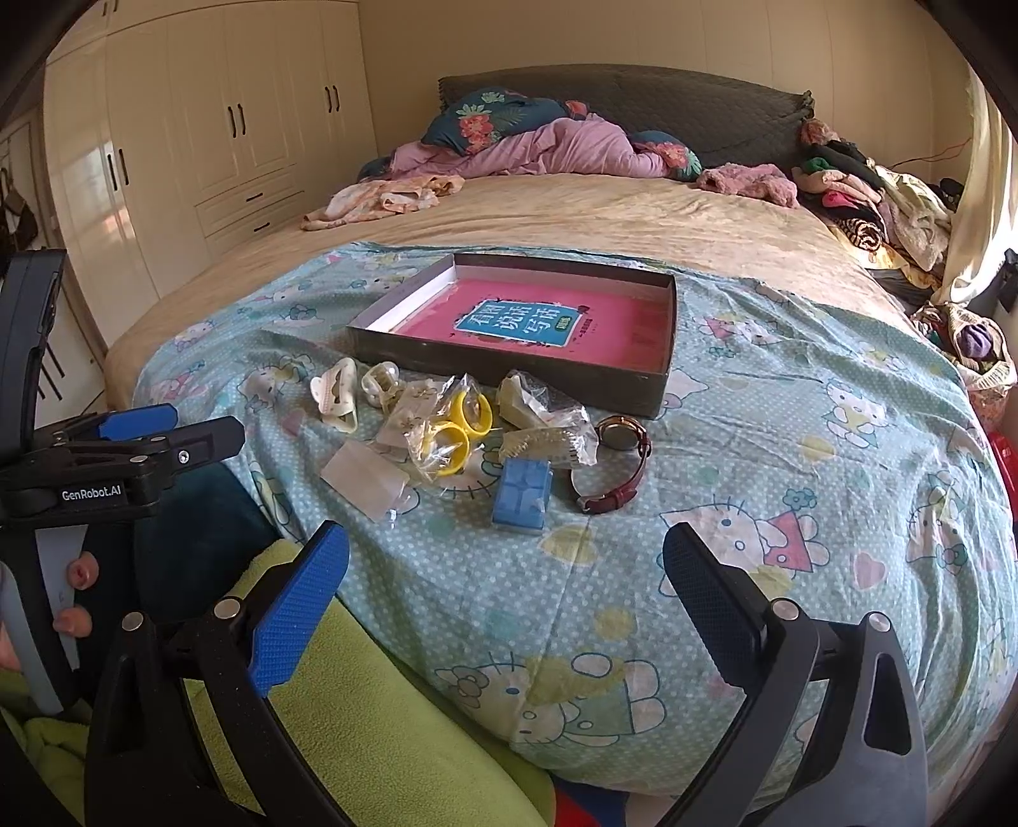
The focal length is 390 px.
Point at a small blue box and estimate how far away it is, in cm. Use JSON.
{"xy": [521, 492], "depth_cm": 23.1}
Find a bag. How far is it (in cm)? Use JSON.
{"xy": [456, 432], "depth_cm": 26.6}
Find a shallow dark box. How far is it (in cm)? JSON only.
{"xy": [661, 382], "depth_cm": 26.8}
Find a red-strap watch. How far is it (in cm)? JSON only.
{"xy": [621, 460], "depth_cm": 27.3}
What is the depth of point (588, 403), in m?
0.31
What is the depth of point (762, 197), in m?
1.07
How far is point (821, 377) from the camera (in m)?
0.31
